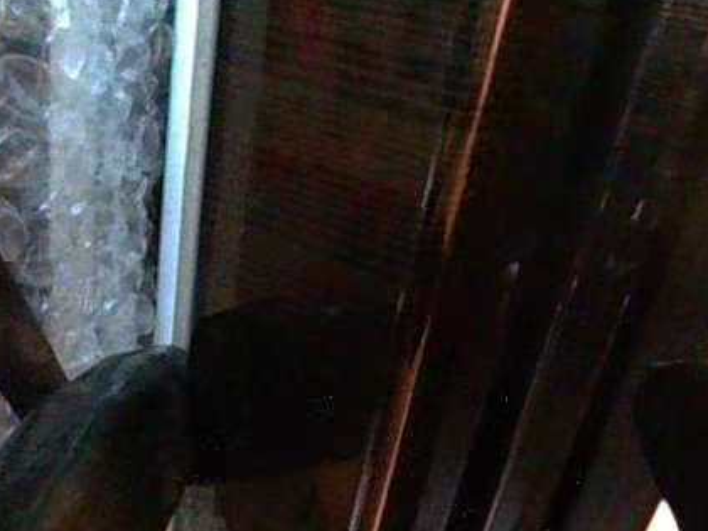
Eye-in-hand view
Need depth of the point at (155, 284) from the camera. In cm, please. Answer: 10.1cm.
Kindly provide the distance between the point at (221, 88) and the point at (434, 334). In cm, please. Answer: 4.2cm.
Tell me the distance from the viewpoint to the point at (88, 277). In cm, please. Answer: 9.5cm.
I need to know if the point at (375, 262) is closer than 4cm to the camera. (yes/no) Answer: No.
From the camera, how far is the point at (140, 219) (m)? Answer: 0.098m.
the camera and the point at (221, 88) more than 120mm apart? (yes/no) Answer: No.
